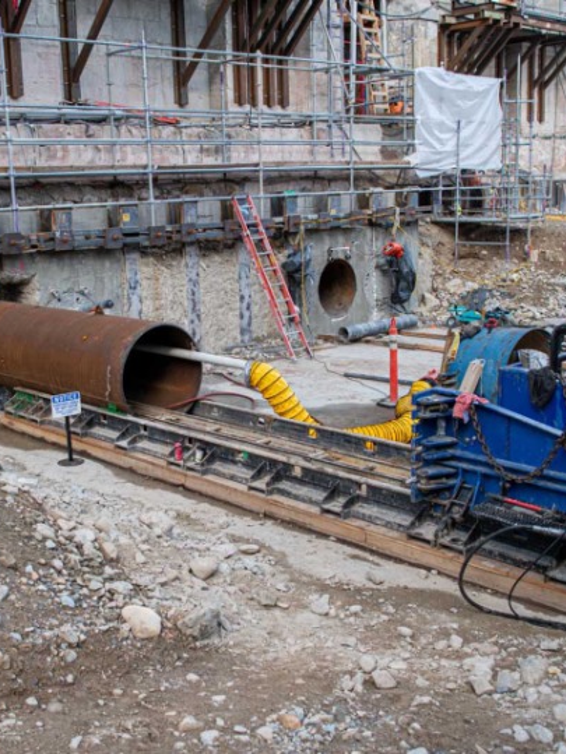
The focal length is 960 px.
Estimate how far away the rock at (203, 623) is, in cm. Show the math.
Opposite edges: (176, 625), (224, 625)
Actual span ≈ 31.8 cm
Span in the image = 224 − 176 = 48 px
Distance from the camera = focal length × actual span / span in the image = 960 × 31.8 / 48 = 636.0 cm
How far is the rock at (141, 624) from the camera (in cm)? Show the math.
Opposite edges: (121, 619), (162, 619)
Actual span ≈ 26.1 cm
Span in the image = 162 − 121 = 41 px
Distance from the camera = focal length × actual span / span in the image = 960 × 26.1 / 41 = 611.1 cm
